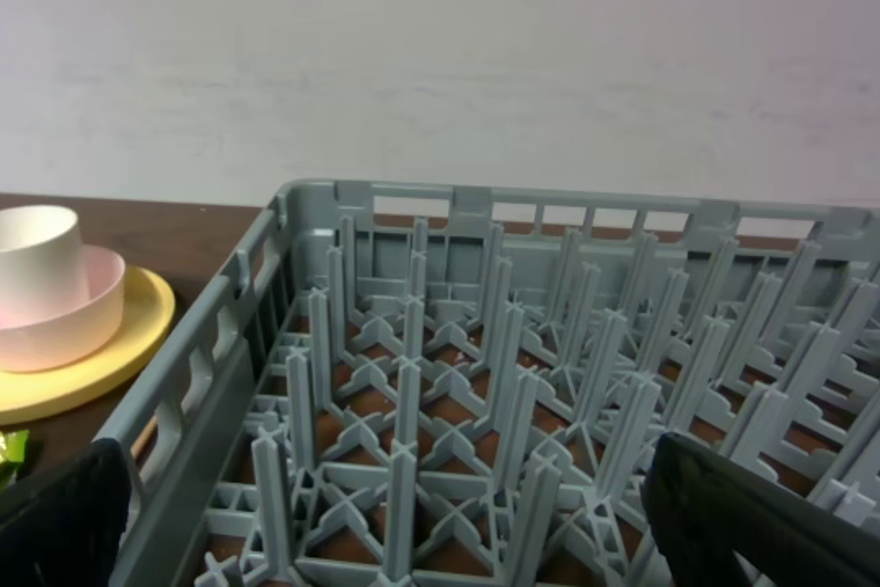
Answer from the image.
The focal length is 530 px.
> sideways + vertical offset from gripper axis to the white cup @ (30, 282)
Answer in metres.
Left: 0.225m, down: 0.064m.
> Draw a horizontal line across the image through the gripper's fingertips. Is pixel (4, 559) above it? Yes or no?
No.
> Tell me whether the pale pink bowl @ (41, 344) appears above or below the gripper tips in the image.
Above.
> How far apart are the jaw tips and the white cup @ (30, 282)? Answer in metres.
0.332m.
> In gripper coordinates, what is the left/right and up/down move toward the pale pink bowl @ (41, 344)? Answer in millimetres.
Left: 220mm, down: 102mm.
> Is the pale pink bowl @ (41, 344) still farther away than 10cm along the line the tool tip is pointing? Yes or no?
Yes.
